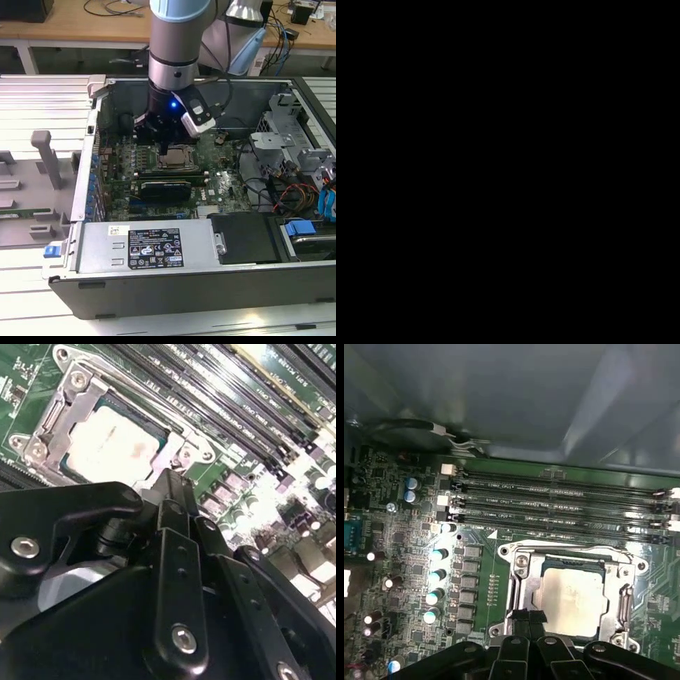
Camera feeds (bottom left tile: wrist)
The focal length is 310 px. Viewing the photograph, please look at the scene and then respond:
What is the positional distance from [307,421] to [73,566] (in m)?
0.15

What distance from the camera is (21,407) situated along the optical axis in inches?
6.43

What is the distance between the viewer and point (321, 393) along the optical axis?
169mm

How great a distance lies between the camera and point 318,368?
6.11 inches

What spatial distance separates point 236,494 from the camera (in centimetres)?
20.3

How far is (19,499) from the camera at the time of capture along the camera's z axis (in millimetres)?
81

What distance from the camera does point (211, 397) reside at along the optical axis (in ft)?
0.54

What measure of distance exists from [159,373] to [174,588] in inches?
4.75

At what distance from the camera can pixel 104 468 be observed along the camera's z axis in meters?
0.18

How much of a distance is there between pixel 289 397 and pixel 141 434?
8.3 cm

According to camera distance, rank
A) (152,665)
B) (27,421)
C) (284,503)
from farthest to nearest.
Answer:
(284,503) → (27,421) → (152,665)

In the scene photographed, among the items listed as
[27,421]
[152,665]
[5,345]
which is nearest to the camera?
[152,665]

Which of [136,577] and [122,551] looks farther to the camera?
[122,551]

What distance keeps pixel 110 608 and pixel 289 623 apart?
60mm

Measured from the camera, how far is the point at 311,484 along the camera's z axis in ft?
0.67

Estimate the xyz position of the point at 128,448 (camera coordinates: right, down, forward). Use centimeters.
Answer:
(-2.2, -3.6, 17.3)

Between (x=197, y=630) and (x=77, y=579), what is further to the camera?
(x=77, y=579)

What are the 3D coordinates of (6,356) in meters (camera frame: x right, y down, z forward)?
(-0.081, -0.079, 0.149)

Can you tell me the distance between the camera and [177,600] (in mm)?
73

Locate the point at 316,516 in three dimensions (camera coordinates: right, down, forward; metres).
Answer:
(0.101, 0.003, 0.216)

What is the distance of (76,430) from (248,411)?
0.10 m

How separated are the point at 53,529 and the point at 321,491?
0.595ft
